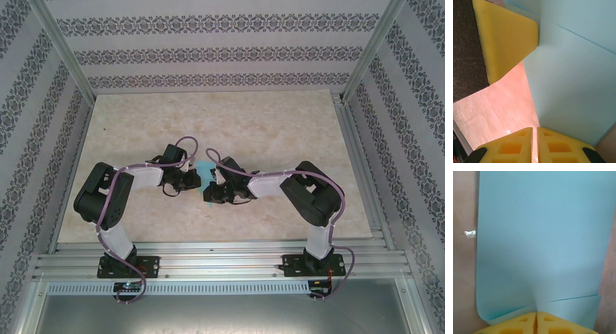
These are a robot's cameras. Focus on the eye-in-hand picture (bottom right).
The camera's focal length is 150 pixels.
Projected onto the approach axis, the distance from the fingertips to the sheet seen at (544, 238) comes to 0.6 inches.
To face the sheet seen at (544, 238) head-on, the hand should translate 0.2 inches right and 1.8 inches up.
